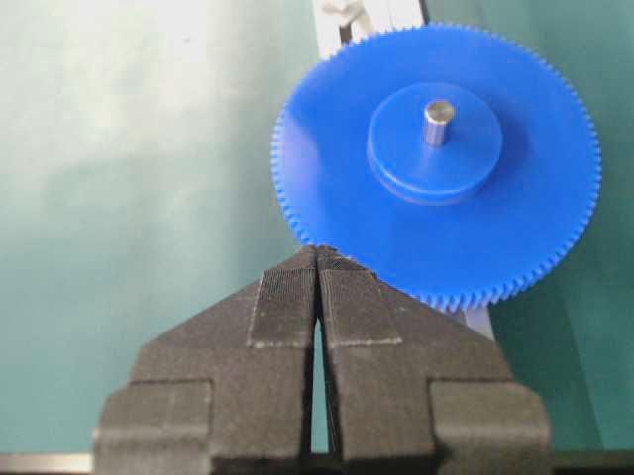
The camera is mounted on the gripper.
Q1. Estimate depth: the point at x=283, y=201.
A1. 293mm

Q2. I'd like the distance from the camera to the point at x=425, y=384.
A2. 83mm

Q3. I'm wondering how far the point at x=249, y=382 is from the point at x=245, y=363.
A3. 5mm

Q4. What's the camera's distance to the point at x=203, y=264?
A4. 328mm

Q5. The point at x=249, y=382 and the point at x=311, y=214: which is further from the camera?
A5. The point at x=311, y=214

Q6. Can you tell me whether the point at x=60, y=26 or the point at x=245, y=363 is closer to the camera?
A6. The point at x=245, y=363

